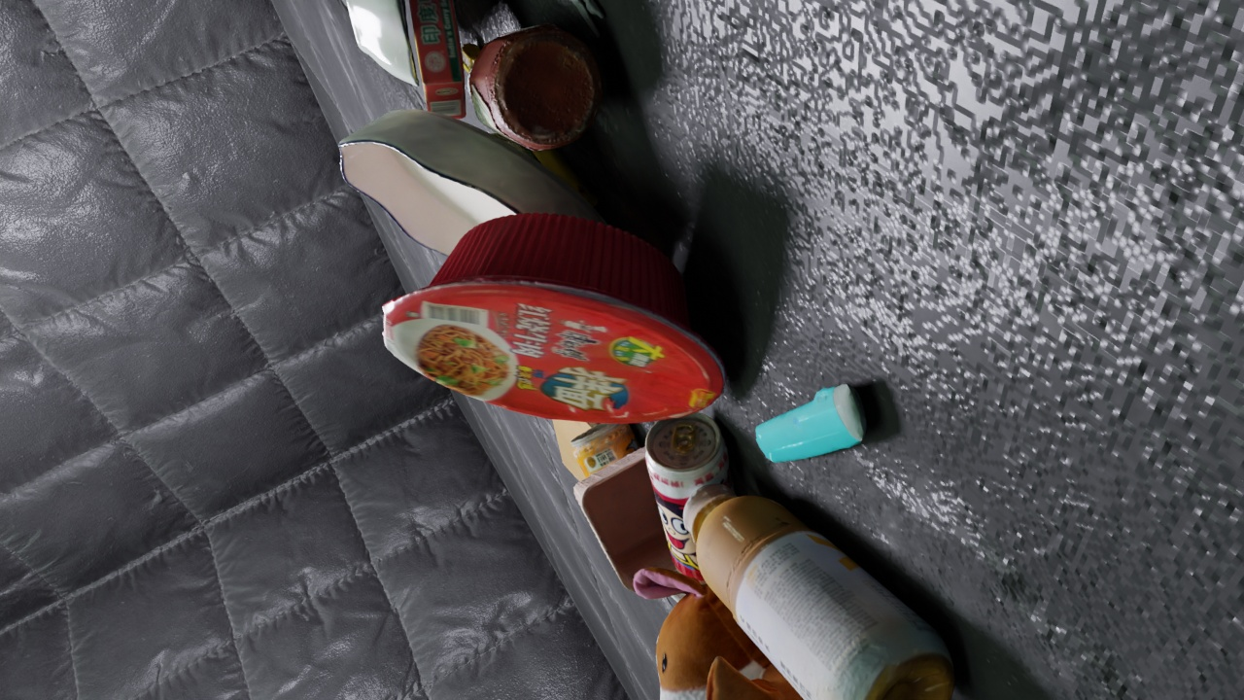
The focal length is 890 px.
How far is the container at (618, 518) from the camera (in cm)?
72.5
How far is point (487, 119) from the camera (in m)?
0.62
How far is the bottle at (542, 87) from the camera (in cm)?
52.2
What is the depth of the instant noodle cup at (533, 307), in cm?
50.8
